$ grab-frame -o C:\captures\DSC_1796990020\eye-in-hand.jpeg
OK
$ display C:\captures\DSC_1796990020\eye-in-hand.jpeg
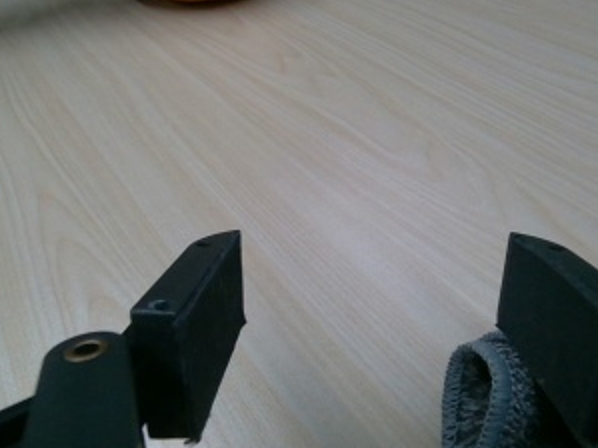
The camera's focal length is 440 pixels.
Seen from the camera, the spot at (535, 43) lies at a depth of 30.2 cm.
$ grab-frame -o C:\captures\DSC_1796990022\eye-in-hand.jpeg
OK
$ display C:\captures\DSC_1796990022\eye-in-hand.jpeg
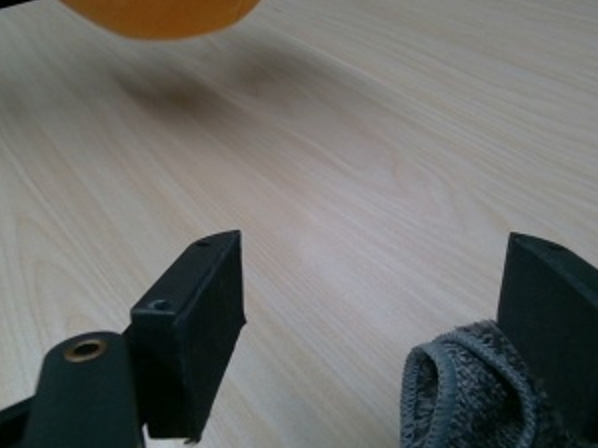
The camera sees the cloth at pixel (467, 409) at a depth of 10.7 cm.
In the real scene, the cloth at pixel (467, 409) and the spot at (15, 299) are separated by 19.9 cm, point to point.
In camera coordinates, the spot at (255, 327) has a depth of 18.3 cm.
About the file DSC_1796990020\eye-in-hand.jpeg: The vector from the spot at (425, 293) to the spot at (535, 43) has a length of 23.6 cm.
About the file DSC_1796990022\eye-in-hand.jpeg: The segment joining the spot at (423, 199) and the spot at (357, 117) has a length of 8.7 cm.
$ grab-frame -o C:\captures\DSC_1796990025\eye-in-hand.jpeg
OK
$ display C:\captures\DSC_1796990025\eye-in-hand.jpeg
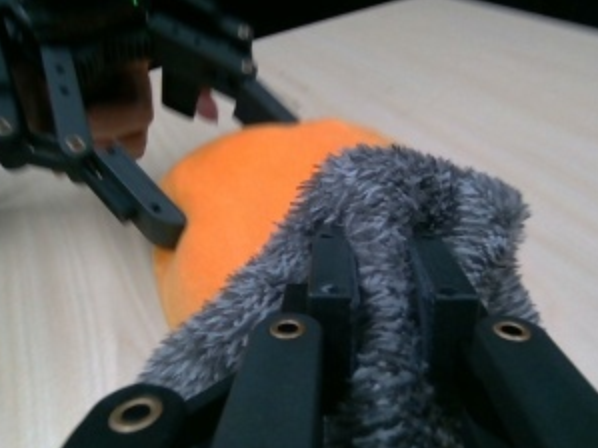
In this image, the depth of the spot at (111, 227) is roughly 29.0 cm.
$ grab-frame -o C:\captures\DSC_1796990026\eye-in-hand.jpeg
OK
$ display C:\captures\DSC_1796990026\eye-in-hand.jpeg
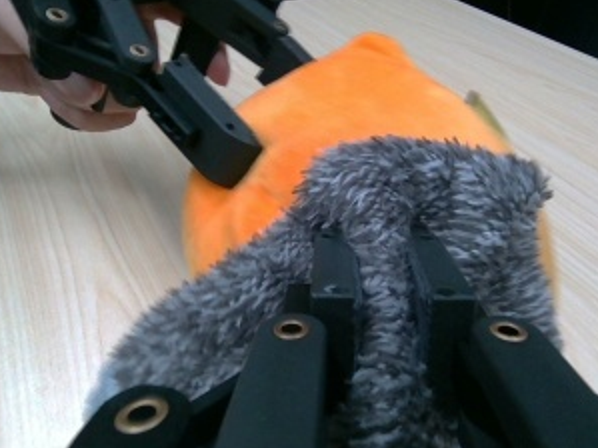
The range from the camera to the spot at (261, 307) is 8.6 cm.
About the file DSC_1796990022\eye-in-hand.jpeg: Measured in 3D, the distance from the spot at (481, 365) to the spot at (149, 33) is 25.7 cm.
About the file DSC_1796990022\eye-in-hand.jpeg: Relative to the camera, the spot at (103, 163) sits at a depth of 27.4 cm.
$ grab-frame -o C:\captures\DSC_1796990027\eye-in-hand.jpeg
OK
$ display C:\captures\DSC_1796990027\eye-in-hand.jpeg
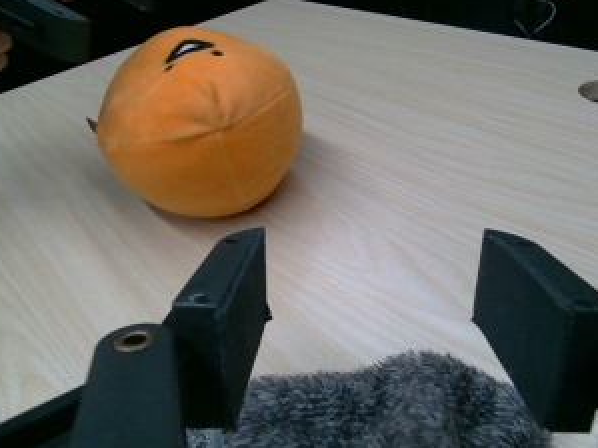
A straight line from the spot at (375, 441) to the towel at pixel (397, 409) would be 1.3 cm long.
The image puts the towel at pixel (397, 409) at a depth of 14.8 cm.
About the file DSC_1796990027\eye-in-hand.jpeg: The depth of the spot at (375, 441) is 14.1 cm.
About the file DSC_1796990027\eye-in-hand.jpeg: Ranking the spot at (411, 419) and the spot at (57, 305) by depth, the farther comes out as the spot at (57, 305).
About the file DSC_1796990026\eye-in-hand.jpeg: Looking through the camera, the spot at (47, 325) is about 21.2 cm away.
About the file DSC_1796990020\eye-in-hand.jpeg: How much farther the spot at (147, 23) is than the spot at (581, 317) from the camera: 30.7 cm.
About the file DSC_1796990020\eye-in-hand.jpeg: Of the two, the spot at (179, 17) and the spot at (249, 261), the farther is the spot at (179, 17).
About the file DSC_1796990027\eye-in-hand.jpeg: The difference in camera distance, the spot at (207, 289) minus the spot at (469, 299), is -14.0 cm.
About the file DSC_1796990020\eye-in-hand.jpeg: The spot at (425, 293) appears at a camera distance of 17.5 cm.
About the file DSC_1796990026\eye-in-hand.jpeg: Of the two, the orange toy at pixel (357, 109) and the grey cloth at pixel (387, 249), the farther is the orange toy.
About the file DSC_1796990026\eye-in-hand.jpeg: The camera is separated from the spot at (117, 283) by 23.0 cm.
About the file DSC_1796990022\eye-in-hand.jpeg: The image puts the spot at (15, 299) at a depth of 20.6 cm.
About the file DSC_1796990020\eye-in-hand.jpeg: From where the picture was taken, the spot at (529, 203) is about 20.1 cm away.
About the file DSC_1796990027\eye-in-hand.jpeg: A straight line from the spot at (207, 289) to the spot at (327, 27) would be 57.7 cm long.
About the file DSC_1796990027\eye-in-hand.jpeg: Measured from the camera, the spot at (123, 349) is 6.6 cm away.
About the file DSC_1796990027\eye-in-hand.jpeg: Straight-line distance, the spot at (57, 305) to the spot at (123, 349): 22.4 cm.
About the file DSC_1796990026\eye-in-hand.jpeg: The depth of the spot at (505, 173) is 8.7 cm.
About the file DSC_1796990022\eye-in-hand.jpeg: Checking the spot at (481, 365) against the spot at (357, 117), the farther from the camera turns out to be the spot at (357, 117).
